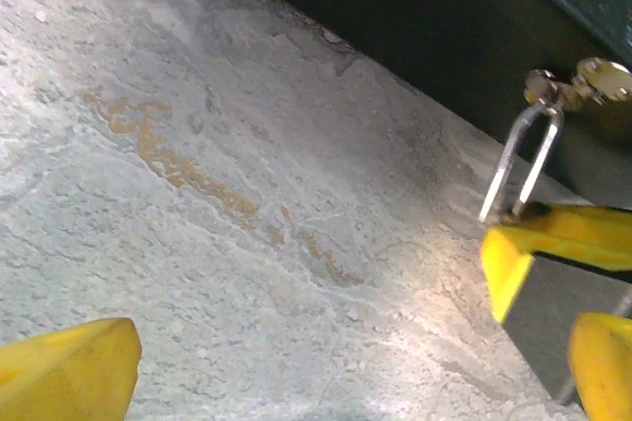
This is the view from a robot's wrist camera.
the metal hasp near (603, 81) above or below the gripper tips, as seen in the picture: above
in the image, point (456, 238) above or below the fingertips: above
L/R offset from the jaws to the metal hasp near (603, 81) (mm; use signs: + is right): +80
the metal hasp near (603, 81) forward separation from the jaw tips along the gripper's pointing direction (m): 0.067
